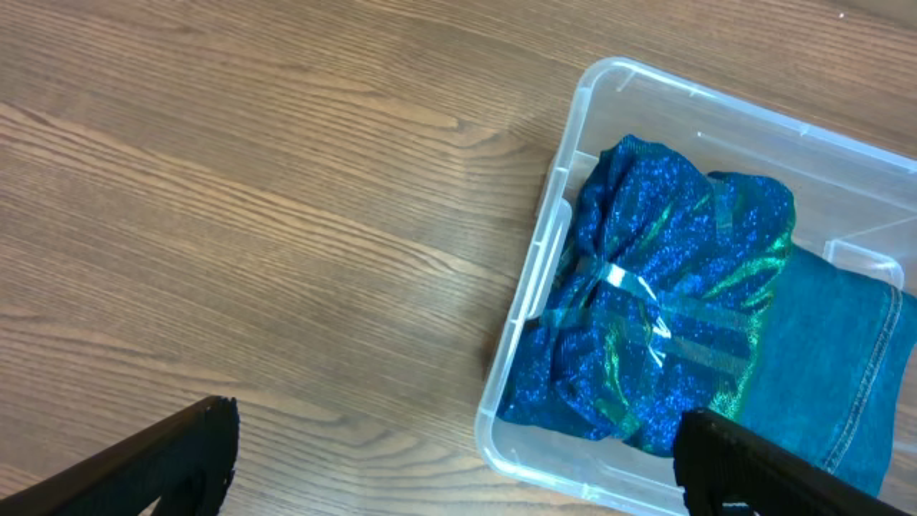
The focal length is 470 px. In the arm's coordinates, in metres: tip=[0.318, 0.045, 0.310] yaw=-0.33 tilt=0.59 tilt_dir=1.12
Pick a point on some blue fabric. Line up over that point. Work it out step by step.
Blue fabric: pixel (698, 317)
Spot straight below the gripper: (429, 342)
Error right in the image: about 0.182 m
Error up in the image: about 0.024 m
Image right, in the arm's axes = (cos(yaw), sin(yaw)) = (cos(-0.33), sin(-0.33)) = (0.946, -0.324)
Image up, in the arm's axes = (-sin(yaw), cos(yaw)) = (0.324, 0.946)
Move = error right * image right + error up * image up = 0.182 * (0.946, -0.324) + 0.024 * (0.324, 0.946) = (0.180, -0.036) m
Target = tip + move = (0.318, 0.045) + (0.180, -0.036) = (0.498, 0.009) m
Length of the move = sqrt(0.180^2 + (-0.036)^2) = 0.184 m
Already lined up (within 0.02 m)? 0.184 >= 0.02, so no
